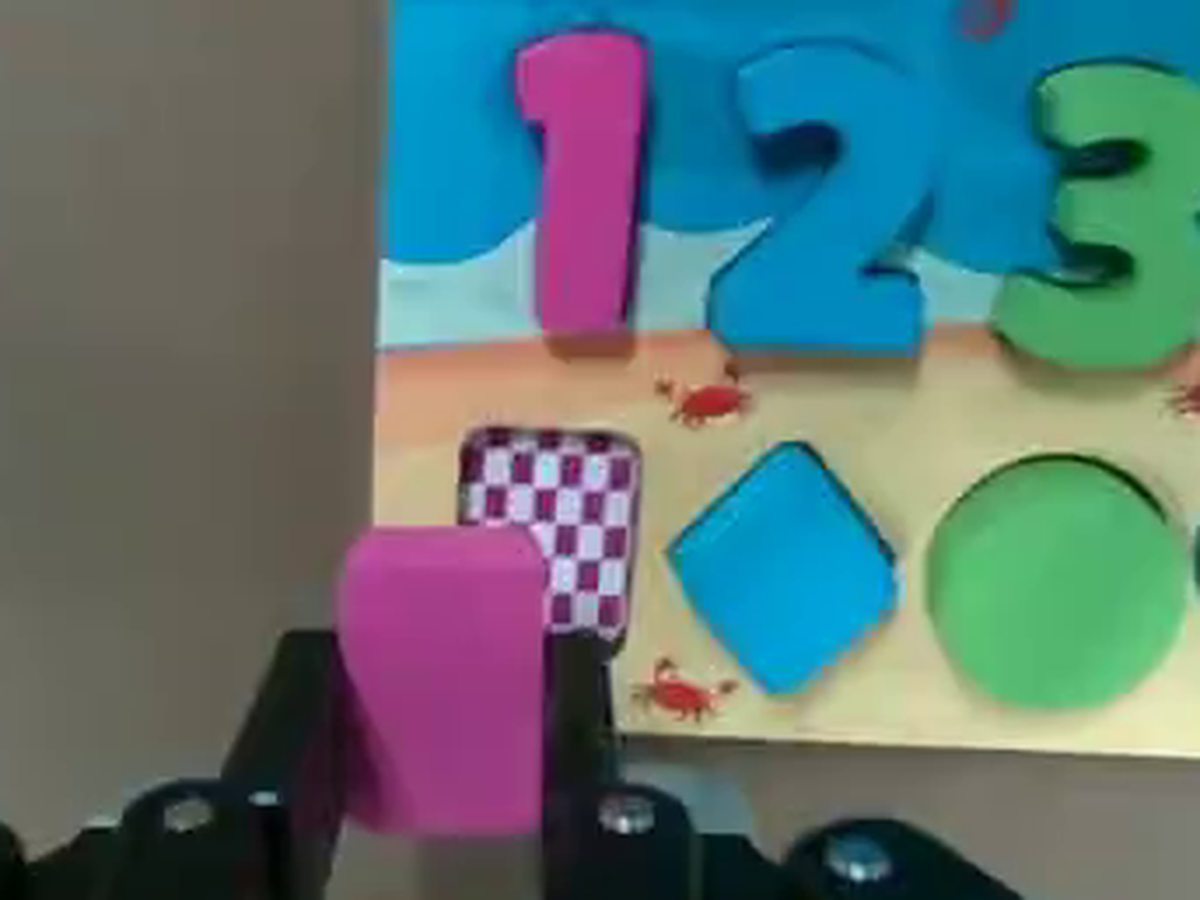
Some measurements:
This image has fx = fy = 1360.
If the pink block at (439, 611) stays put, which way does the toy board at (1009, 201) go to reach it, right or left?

left

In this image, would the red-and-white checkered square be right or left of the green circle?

left

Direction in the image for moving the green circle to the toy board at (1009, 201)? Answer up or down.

up

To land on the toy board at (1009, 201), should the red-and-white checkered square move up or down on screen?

up

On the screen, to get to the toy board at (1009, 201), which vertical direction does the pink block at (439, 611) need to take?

up

